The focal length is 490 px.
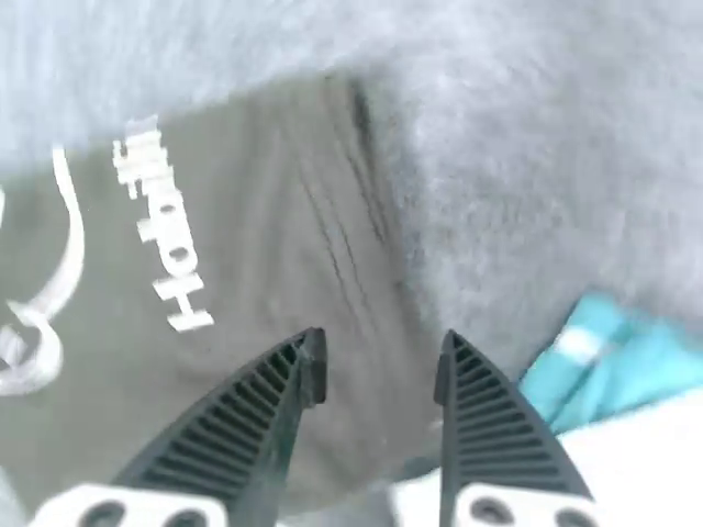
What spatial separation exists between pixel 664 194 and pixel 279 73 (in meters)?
0.175

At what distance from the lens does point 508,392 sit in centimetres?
10.6

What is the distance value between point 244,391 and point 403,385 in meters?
0.124

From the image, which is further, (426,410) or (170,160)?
(426,410)

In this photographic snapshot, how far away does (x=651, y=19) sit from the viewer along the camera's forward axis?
212mm

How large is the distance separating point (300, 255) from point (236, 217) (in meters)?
0.030

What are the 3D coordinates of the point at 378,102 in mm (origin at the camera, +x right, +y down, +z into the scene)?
(7, -66, 204)

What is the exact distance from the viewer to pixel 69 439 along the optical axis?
8.18 inches

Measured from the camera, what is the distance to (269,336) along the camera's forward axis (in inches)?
8.31

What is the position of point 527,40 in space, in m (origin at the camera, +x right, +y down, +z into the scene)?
(0.069, -0.093, 0.207)

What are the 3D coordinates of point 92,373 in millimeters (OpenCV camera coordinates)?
(-111, 45, 206)

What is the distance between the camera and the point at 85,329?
203mm

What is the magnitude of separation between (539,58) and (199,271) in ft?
0.549

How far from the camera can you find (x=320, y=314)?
21.2 cm

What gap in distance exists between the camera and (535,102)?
21.0 cm

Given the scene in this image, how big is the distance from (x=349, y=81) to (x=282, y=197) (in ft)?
0.177

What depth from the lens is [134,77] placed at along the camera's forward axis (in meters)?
0.193

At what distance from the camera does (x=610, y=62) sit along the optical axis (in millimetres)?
212
